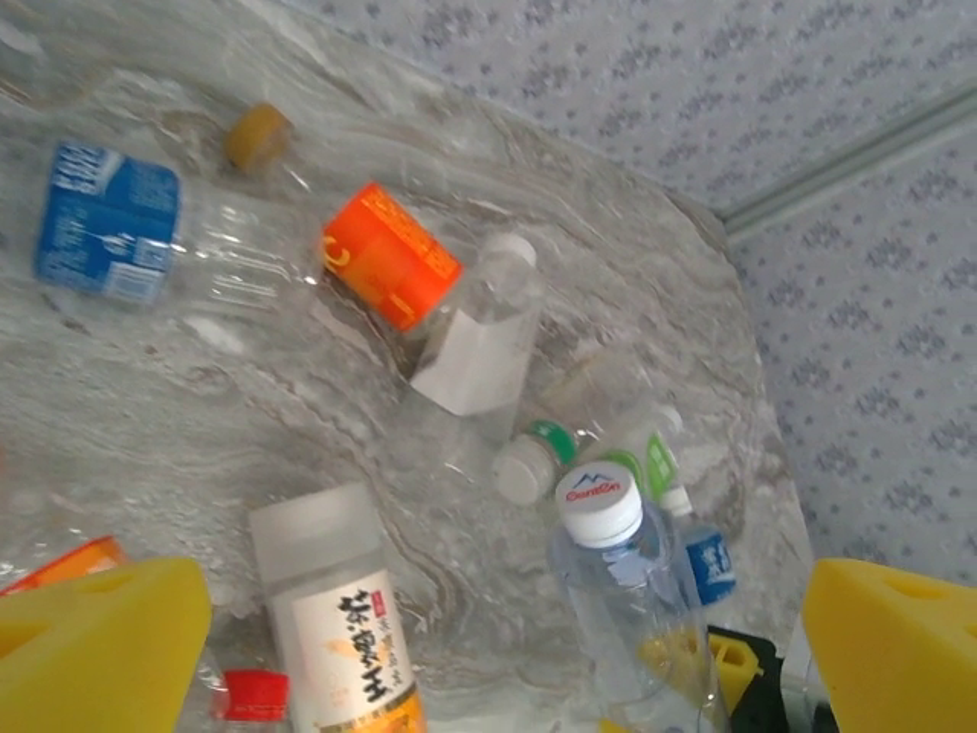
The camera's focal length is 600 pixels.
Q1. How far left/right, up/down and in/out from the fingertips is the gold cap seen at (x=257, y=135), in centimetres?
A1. Left: 13.7 centimetres, up: 4.6 centimetres, forward: 28.2 centimetres.

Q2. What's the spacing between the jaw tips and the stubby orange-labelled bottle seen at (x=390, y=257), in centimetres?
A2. 27.9 centimetres.

